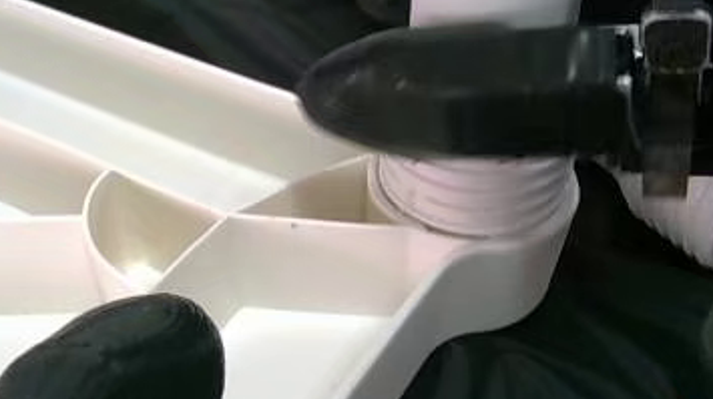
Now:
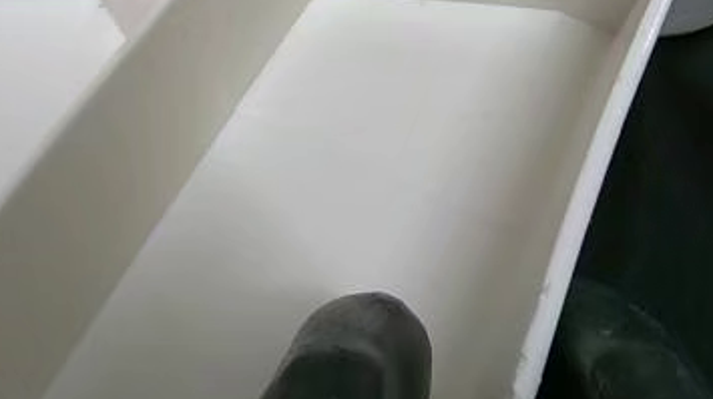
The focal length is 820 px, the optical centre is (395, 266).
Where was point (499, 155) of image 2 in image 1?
hidden
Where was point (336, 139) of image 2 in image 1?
hidden
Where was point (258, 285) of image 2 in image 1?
out of view
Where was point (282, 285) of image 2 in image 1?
out of view
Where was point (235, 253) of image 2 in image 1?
out of view
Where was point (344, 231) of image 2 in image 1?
out of view
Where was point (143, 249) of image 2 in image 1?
out of view
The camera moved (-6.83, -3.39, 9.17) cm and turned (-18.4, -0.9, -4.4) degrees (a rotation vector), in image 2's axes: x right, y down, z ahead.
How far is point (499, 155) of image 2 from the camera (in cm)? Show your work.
Match in image 1: hidden, so can't triangulate
Depth ≈ 15.2 cm
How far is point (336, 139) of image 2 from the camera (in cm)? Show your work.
Match in image 1: hidden, so can't triangulate
Depth ≈ 15.8 cm
